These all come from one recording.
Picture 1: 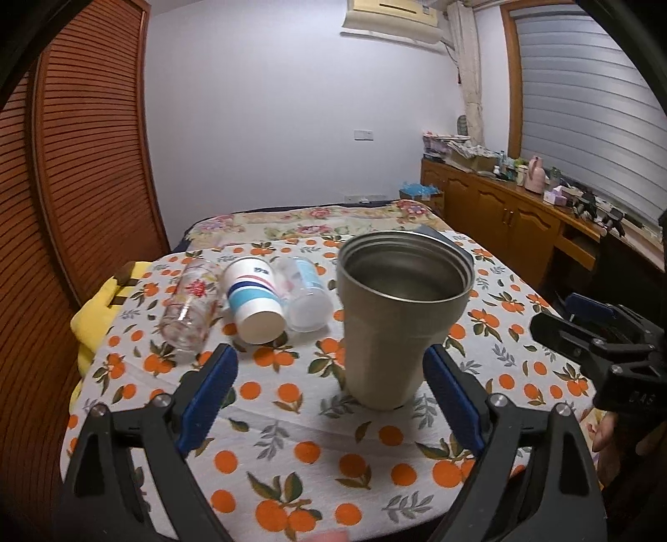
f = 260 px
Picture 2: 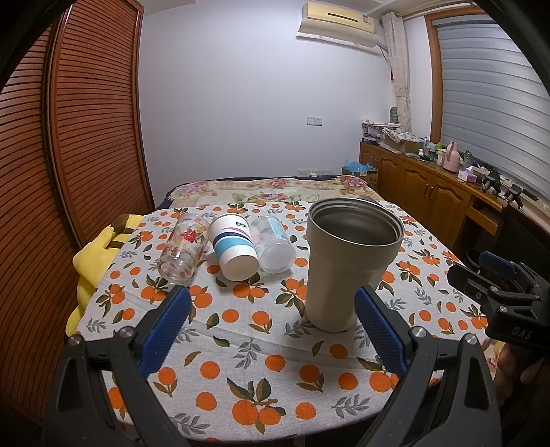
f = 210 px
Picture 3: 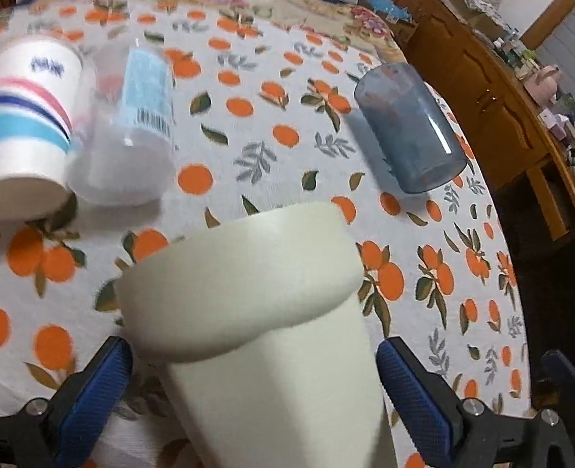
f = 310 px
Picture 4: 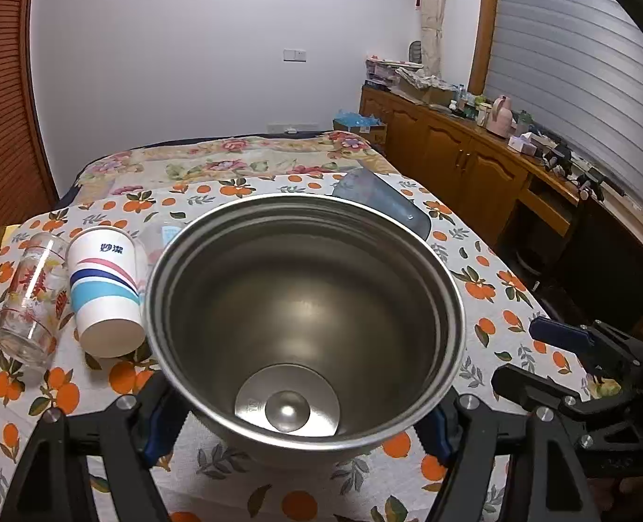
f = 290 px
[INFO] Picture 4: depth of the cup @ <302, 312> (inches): 5.2
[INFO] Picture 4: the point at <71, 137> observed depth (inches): 52.9
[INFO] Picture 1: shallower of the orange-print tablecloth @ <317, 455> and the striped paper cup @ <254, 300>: orange-print tablecloth
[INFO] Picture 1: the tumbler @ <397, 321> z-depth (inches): 5.1
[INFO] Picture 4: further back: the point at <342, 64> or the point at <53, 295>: point at <342, 64>
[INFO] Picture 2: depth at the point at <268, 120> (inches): 78.0
